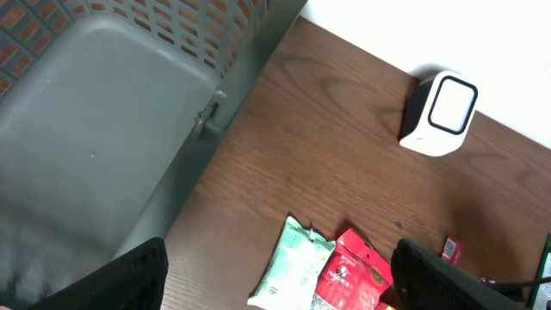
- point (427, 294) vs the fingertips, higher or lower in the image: lower
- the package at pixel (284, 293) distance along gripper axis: 0.19 m
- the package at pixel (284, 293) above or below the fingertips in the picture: below
